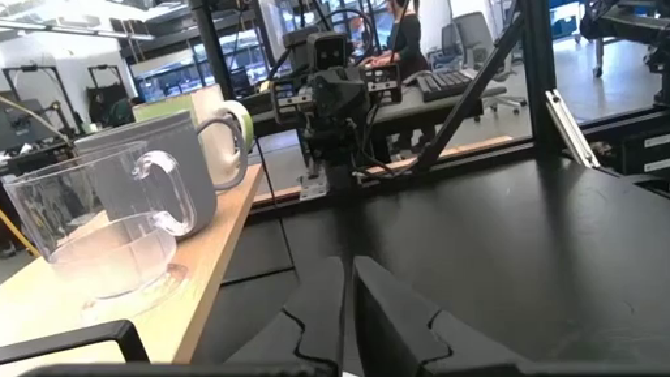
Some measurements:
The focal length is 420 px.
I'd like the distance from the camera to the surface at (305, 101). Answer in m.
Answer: 0.578m or so.
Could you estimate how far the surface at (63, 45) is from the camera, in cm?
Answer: Estimated at 447.2cm.
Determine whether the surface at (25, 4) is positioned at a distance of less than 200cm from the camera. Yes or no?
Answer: no
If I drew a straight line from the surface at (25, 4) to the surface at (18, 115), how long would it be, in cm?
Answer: Best guess: 118.1cm.
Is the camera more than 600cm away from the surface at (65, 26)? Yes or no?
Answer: no
